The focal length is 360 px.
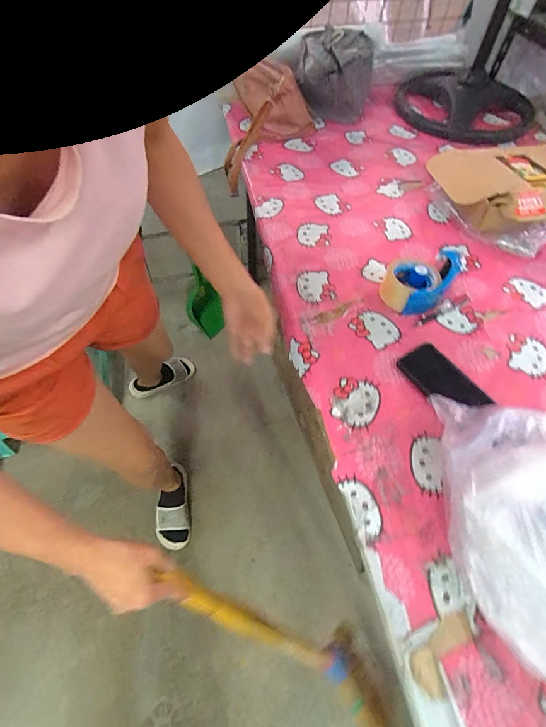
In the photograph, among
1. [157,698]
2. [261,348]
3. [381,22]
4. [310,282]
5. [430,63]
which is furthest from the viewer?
[430,63]

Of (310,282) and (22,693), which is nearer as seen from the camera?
(310,282)

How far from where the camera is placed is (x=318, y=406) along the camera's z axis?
1.819 feet

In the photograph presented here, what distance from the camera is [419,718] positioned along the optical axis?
36.6 centimetres

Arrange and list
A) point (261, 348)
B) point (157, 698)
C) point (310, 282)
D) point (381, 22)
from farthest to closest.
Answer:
point (381, 22) > point (157, 698) > point (310, 282) > point (261, 348)

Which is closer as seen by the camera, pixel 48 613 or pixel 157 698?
pixel 157 698

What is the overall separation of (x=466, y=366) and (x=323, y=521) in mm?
789

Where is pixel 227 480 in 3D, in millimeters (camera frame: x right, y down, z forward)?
(-163, 418, 1284)

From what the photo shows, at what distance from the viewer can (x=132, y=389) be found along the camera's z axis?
54.49 inches

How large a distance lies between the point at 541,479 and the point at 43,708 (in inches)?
52.74

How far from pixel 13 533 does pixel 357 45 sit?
1.340 meters

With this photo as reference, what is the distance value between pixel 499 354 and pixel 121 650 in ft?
4.083

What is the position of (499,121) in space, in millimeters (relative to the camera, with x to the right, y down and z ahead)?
(720, -770, 1147)

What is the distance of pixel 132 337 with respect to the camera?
0.710m

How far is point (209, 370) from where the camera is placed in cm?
152.7

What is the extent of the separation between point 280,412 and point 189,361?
438 millimetres

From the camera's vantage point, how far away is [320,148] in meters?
1.042

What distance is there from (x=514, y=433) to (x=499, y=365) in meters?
0.243

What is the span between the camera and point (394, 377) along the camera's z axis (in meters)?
0.586

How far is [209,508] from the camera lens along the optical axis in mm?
1235

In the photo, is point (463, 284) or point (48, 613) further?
point (48, 613)

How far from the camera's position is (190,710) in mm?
941

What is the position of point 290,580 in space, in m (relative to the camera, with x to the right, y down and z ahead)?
(0.055, 0.667, 1.108)
